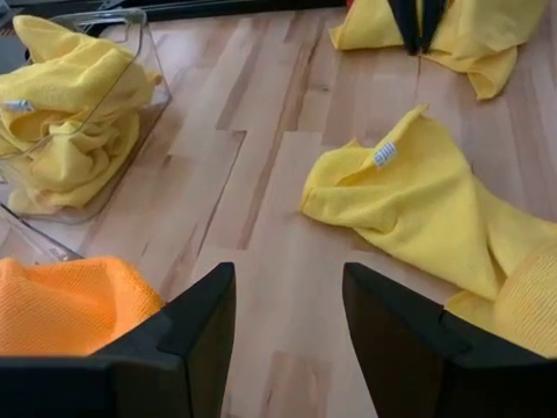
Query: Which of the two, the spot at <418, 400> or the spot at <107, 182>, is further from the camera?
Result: The spot at <107, 182>.
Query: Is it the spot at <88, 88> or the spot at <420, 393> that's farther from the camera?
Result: The spot at <88, 88>.
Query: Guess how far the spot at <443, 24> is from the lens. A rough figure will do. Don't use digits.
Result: Forty-five centimetres.
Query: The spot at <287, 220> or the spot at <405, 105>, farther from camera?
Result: The spot at <405, 105>.
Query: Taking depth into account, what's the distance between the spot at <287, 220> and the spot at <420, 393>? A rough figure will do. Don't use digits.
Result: Twenty-eight centimetres.
